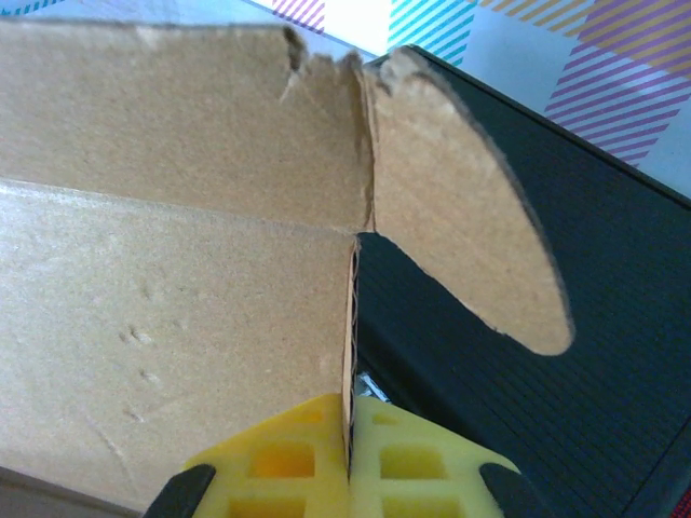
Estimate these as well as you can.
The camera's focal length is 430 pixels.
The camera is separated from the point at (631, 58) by 30 cm.
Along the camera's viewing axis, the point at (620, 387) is 17 cm out.
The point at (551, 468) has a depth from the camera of 16 cm.
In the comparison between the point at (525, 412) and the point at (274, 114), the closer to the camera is the point at (274, 114).
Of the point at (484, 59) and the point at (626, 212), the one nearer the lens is the point at (626, 212).
